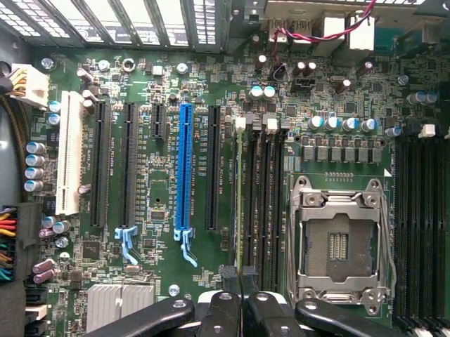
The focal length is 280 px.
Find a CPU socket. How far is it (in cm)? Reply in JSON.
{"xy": [337, 242], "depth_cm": 20.6}
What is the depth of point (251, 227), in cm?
20.4
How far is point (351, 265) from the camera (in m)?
0.205
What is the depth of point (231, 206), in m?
0.206
